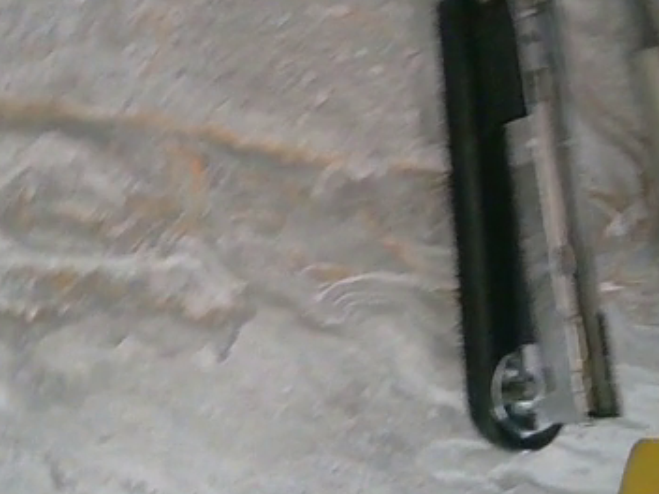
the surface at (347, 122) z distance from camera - 23.8 centimeters
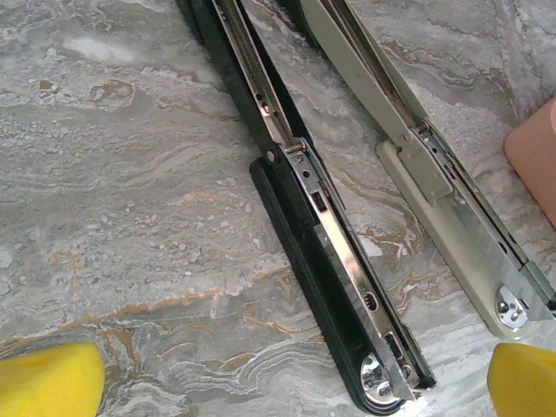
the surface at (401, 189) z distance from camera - 24.6 centimeters
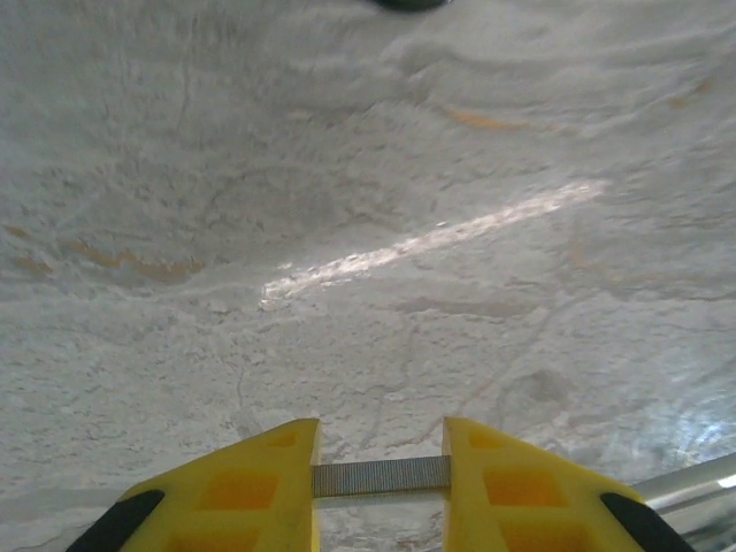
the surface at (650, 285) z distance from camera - 15.1 centimeters
